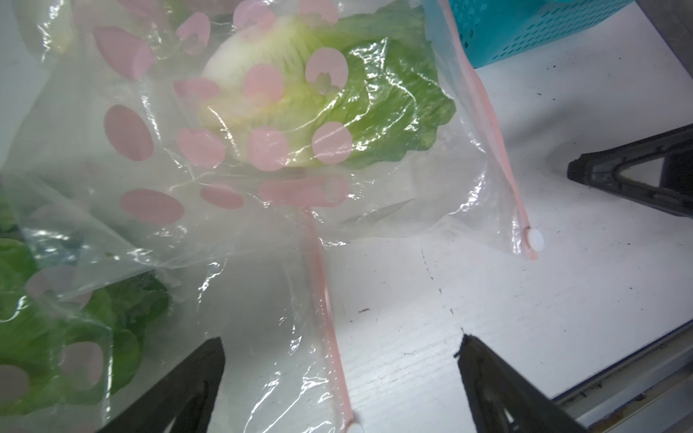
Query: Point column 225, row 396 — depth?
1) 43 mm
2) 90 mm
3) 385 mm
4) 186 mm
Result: 4)
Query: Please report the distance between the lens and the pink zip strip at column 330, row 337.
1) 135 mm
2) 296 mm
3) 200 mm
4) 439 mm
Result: 3)
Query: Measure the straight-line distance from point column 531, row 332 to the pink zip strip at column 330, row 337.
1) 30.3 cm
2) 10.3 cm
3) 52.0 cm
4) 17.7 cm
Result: 4)
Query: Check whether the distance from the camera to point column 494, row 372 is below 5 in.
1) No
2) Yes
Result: 2)
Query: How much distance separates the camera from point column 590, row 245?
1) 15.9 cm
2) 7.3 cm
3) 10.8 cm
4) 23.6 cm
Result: 4)
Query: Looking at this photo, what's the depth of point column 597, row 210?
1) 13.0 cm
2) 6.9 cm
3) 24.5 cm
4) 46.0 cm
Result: 3)
